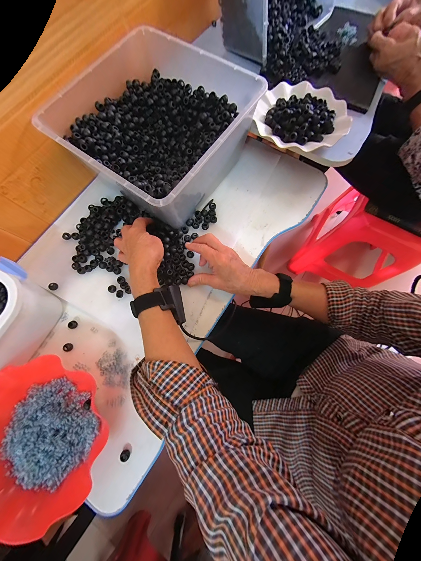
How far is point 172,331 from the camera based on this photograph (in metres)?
0.265

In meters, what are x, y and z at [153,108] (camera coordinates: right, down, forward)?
(-0.126, -0.384, 0.425)

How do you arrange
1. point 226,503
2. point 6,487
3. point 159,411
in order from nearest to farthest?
point 226,503 → point 159,411 → point 6,487

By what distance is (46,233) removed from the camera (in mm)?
443

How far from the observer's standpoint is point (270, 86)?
0.445 meters

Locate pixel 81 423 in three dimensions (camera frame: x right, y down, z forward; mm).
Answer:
(-222, 245, 329)

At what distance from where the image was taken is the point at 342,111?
387 mm

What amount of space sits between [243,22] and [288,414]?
2.740 ft

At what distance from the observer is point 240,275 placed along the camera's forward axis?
339 millimetres

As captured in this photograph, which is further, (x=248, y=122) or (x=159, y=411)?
(x=248, y=122)

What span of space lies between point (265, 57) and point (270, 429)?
80.9cm

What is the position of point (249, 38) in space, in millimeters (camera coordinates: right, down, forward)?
(87, -541, 428)

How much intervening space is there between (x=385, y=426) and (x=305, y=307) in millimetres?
186

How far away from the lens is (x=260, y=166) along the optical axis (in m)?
0.454

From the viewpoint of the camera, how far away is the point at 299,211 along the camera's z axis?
0.433m

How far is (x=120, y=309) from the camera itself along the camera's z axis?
0.382m

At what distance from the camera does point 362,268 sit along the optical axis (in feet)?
3.565

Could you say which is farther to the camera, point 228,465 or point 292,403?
point 292,403

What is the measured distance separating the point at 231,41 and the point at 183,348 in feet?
2.322

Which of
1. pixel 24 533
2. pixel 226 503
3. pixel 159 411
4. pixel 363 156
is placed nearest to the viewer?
pixel 226 503

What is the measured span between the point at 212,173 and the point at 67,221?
34.4 centimetres

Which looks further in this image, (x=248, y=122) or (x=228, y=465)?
(x=248, y=122)
